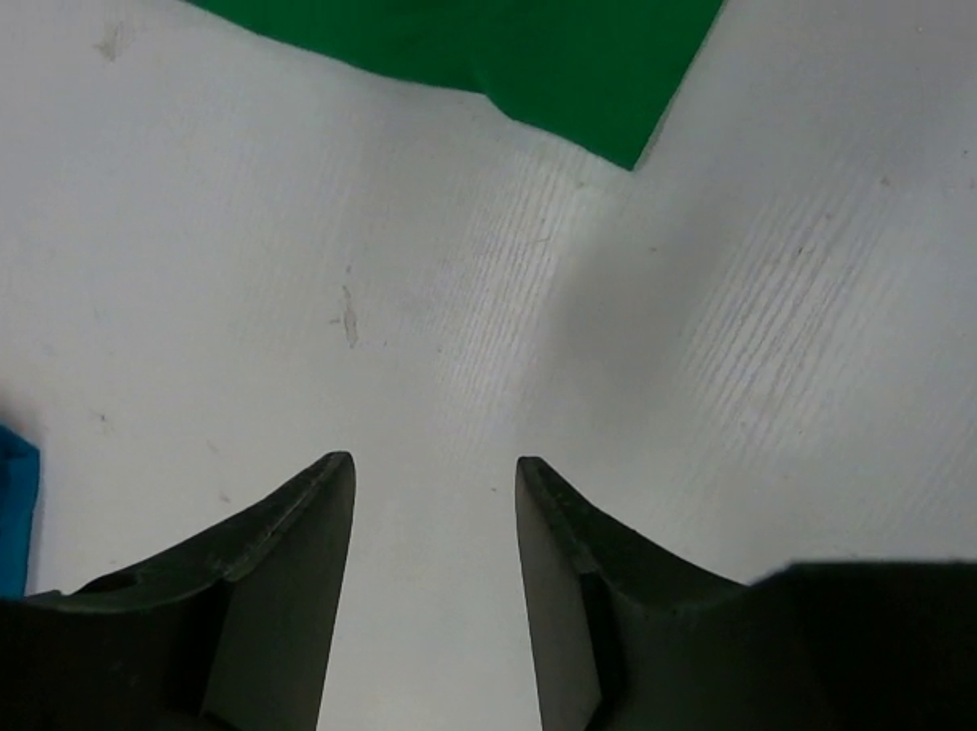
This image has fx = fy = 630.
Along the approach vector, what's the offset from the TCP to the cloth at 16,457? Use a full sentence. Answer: Only counting the approach direction, the cloth at 16,457 is forward of the fingertip plane by 0.123 m.
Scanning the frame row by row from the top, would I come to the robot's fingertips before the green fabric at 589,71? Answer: No.
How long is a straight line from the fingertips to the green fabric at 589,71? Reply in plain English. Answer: Straight-line range from the fingertips to the green fabric: 0.175 m.
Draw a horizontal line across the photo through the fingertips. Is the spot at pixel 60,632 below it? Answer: Yes.
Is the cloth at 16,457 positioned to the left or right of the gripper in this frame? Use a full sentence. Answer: In this image, the cloth at 16,457 sits on the gripper's left.
